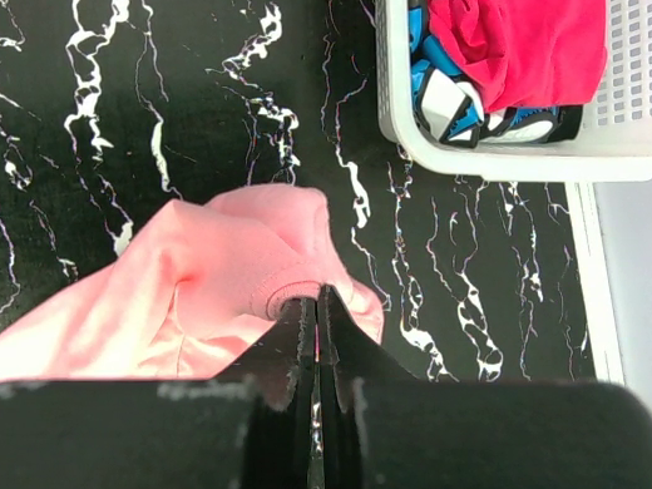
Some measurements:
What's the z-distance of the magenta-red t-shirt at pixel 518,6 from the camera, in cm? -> 35.2 centimetres
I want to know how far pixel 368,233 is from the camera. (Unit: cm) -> 39.2 centimetres
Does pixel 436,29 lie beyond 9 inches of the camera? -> yes
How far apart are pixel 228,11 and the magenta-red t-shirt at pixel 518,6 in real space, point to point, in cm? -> 21.2 centimetres
